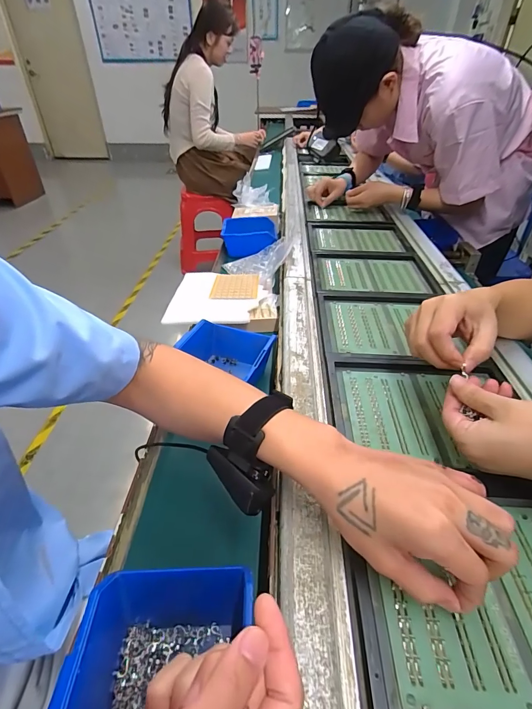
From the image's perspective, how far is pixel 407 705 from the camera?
225mm

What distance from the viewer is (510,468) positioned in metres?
0.300

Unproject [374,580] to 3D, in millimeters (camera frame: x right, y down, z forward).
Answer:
(83, 174, 279)

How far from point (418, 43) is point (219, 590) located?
1.055 meters

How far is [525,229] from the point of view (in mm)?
2053

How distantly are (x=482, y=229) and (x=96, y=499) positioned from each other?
4.713ft

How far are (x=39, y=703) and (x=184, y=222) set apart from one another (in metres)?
2.152

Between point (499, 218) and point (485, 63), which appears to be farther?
point (499, 218)

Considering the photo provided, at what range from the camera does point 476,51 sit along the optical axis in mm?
772

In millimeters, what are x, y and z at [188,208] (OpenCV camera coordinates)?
(-449, -848, 2106)

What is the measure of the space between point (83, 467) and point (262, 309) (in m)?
1.012

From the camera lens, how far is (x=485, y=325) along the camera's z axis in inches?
14.67

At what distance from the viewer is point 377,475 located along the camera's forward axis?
0.856 ft

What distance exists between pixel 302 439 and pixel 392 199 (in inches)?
34.02

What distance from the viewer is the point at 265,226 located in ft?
2.944

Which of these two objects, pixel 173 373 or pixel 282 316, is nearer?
pixel 173 373

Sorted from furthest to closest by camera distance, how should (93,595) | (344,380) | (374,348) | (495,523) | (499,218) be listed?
(499,218)
(374,348)
(344,380)
(93,595)
(495,523)

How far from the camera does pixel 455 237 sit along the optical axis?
105.6 cm

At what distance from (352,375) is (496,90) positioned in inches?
29.60

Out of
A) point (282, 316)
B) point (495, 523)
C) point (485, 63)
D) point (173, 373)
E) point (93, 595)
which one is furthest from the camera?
point (485, 63)

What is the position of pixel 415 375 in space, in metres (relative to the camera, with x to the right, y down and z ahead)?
(0.193, 0.027, 0.470)

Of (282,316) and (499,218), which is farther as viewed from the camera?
(499,218)

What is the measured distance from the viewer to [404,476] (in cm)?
25.6
